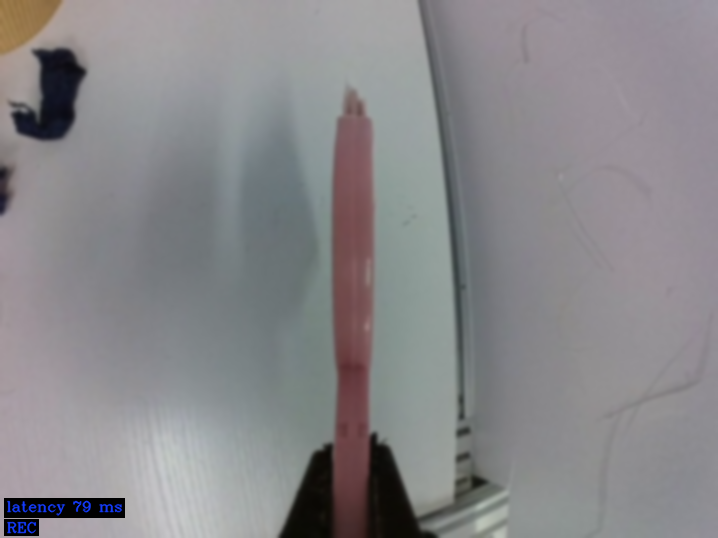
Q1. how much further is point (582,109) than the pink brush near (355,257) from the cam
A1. Looks like 17.7 centimeters.

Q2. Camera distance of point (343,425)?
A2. It's about 8.5 centimeters away.

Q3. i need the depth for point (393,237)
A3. Looks like 33.7 centimeters.

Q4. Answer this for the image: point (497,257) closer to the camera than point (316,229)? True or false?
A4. False.

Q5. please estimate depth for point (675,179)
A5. Looks like 19.9 centimeters.

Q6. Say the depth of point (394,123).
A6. Depth: 35.5 centimeters.

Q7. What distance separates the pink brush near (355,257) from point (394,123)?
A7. Estimated: 30.4 centimeters.

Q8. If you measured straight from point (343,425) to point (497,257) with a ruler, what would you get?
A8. Roughly 30.9 centimeters.

